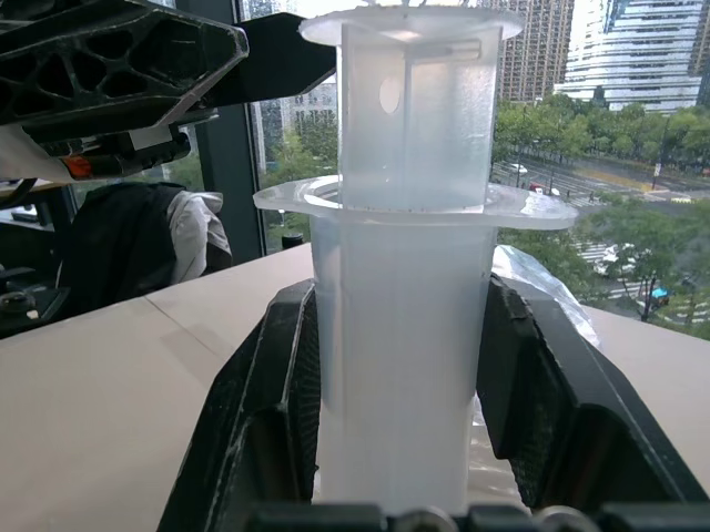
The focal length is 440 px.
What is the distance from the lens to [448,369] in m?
0.084

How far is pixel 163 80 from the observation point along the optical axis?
8.4 centimetres

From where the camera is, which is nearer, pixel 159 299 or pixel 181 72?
pixel 181 72

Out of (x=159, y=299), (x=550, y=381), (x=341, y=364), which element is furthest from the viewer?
(x=159, y=299)

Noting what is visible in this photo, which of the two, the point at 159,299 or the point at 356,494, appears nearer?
the point at 356,494

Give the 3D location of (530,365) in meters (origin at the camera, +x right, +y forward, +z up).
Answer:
(0.028, 0.067, -0.015)

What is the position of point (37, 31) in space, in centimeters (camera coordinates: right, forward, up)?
(-6.0, 8.4, 4.6)

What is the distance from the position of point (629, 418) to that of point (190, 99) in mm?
93

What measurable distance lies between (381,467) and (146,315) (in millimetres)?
517

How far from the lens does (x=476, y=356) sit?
84 mm

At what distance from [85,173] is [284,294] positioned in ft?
0.323

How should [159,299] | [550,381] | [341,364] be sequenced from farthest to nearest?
[159,299] → [341,364] → [550,381]

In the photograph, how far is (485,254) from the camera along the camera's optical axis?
7.7 cm

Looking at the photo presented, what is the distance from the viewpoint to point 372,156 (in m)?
0.076

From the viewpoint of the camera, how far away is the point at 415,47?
70 mm

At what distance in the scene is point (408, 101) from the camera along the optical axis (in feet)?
0.238

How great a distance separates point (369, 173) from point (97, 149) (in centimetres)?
10.3

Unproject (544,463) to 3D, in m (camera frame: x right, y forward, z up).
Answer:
(0.028, 0.062, -0.028)

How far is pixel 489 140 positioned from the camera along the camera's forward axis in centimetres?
7.6

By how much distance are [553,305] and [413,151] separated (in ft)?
0.117

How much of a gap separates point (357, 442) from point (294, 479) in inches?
1.07

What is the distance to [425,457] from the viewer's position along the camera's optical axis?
9.0 cm

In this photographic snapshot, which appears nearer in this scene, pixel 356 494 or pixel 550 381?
pixel 550 381
